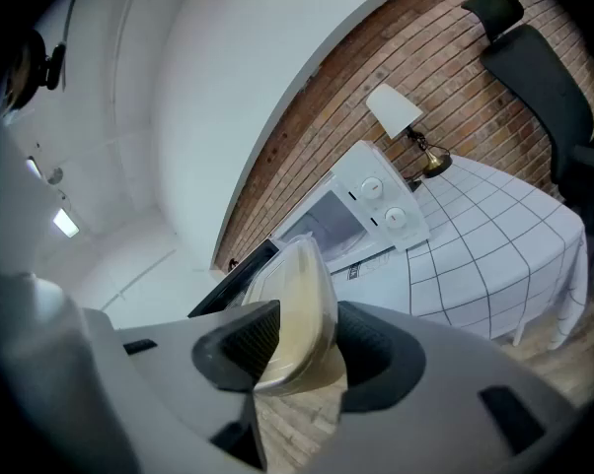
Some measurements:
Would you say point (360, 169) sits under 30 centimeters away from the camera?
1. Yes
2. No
1
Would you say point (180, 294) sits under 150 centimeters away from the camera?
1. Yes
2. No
2
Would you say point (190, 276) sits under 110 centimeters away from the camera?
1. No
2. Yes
1
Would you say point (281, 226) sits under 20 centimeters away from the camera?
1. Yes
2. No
2
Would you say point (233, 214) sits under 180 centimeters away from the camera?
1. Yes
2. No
1
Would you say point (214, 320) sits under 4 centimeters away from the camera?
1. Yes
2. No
2
